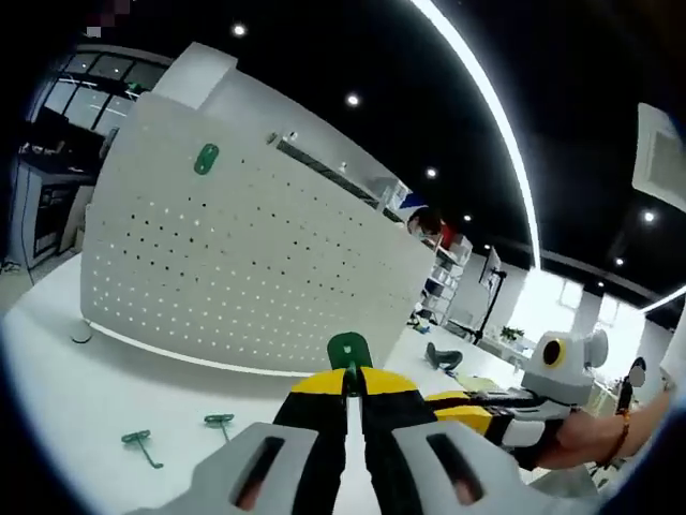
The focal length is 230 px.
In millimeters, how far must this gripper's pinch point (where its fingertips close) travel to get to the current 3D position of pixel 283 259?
252

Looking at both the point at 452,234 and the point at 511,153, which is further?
the point at 452,234

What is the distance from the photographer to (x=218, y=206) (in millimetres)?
271

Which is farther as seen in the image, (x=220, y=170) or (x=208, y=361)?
(x=208, y=361)

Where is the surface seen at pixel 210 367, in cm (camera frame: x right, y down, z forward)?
(-24.2, 18.3, 31.1)

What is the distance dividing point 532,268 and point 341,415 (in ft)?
20.28

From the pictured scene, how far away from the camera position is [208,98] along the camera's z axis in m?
1.63

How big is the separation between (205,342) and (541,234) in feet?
16.80

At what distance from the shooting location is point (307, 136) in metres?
2.63

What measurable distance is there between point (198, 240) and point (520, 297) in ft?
19.57

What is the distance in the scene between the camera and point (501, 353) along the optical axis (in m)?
2.50

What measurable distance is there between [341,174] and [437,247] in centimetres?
223.2

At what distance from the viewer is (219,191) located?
26.6cm

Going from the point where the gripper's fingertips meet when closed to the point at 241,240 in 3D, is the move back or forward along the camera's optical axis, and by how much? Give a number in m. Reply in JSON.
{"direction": "forward", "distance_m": 0.179}

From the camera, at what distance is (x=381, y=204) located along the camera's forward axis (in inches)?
108.43

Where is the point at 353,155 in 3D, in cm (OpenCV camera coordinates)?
(6.2, -159.7, 311.1)

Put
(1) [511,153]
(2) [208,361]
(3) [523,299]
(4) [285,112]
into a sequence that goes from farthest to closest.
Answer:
1. (3) [523,299]
2. (4) [285,112]
3. (1) [511,153]
4. (2) [208,361]

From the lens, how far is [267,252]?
0.33m

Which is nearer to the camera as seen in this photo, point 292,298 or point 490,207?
point 292,298

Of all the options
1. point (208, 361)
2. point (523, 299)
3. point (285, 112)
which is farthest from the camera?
point (523, 299)

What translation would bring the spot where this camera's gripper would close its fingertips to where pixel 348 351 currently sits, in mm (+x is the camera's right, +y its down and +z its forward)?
(2, 3, 4)

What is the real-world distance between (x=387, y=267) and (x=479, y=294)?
5.33 meters

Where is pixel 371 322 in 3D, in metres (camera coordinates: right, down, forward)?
(0.051, 0.136, 0.499)

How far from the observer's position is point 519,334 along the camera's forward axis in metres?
2.89

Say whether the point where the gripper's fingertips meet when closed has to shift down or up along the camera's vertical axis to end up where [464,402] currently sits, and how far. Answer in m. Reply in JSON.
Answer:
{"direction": "down", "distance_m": 0.062}

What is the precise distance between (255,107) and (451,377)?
3.12 metres

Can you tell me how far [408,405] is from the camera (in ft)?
0.22
